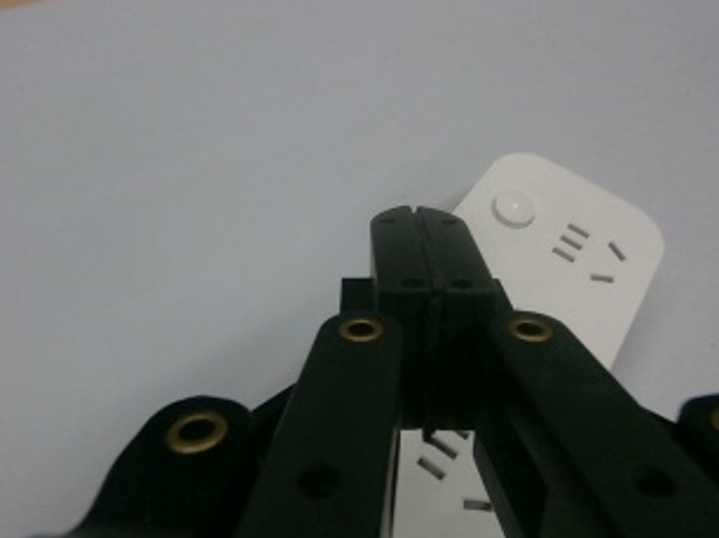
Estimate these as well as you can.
depth order the round button vs pixel (715,237) - farther ... pixel (715,237)
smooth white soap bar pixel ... No smooth white soap bar in this image.
pixel (104,15) camera distance (cm) ... 28
